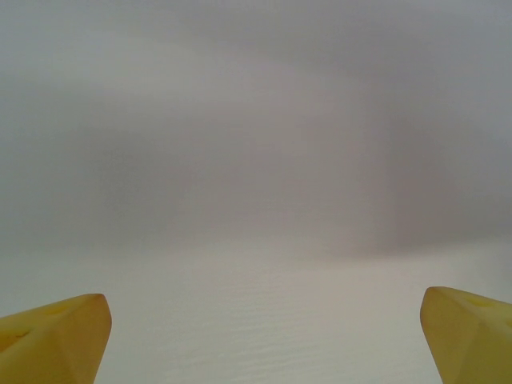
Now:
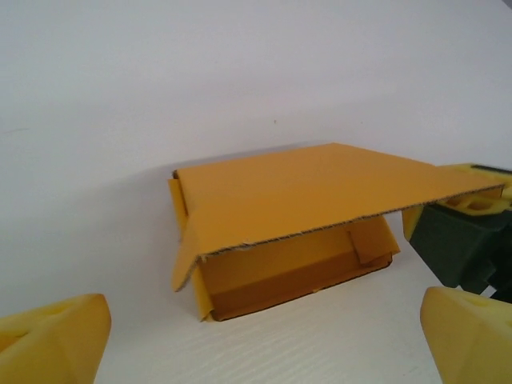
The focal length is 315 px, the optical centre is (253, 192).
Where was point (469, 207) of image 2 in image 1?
moved
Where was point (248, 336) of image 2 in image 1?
out of view
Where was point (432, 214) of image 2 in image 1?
moved
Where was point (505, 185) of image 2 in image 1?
moved
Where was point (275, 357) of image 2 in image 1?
out of view
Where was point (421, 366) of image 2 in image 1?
out of view
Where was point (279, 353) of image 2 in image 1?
out of view
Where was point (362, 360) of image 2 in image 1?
out of view
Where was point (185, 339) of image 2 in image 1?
out of view
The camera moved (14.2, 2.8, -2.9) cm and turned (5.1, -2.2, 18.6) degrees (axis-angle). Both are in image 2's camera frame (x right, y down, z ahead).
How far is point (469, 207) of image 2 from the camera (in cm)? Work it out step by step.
Same point in image 1: it moved, so can't triangulate
Estimated depth ≈ 15.6 cm
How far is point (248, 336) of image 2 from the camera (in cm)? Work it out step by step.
Same point in image 1: out of view, so can't triangulate
Estimated depth ≈ 23.2 cm
